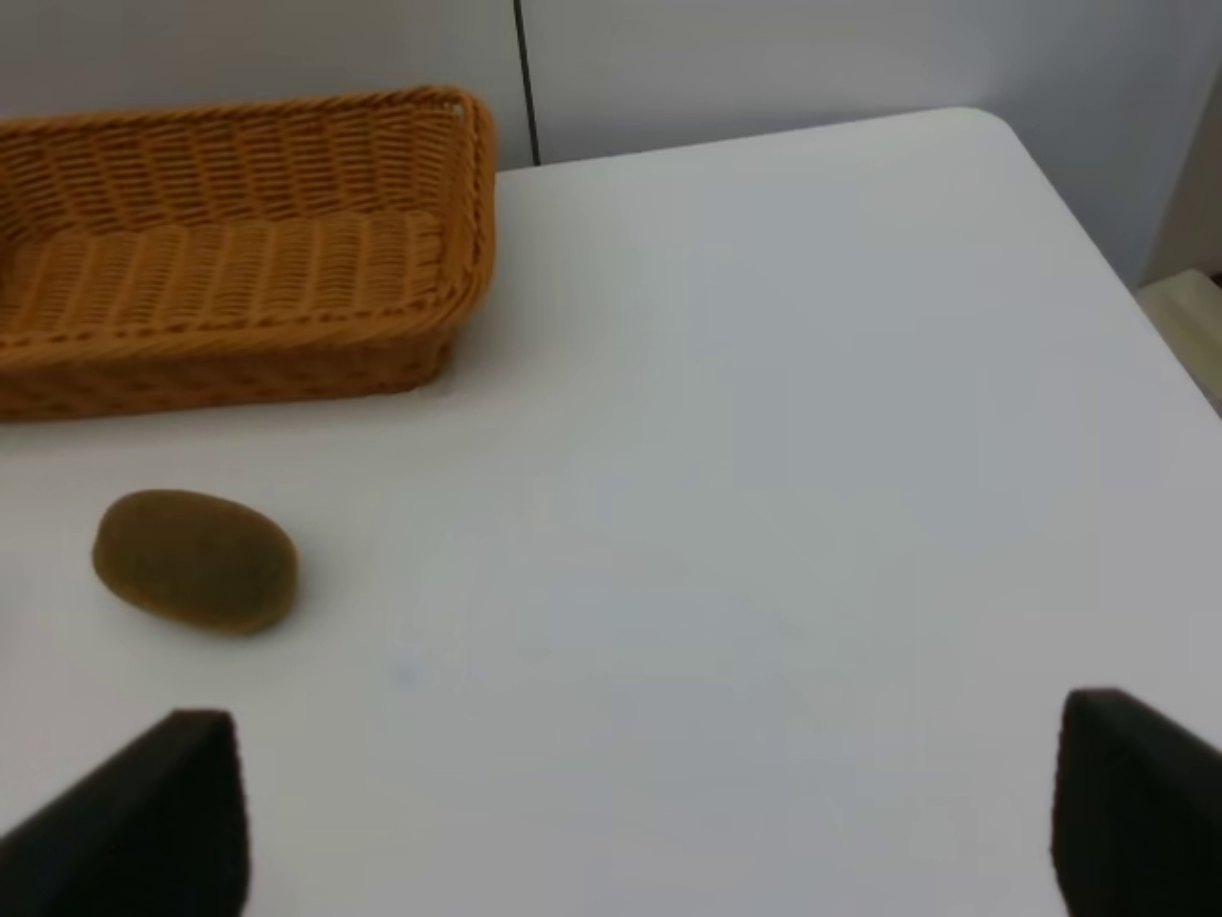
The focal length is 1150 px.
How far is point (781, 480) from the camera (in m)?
0.494
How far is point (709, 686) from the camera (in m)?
0.425
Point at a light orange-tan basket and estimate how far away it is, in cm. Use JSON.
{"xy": [264, 249], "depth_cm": 62.9}
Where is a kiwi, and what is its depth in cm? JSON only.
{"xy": [193, 558], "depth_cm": 43.0}
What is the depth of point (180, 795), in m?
0.104
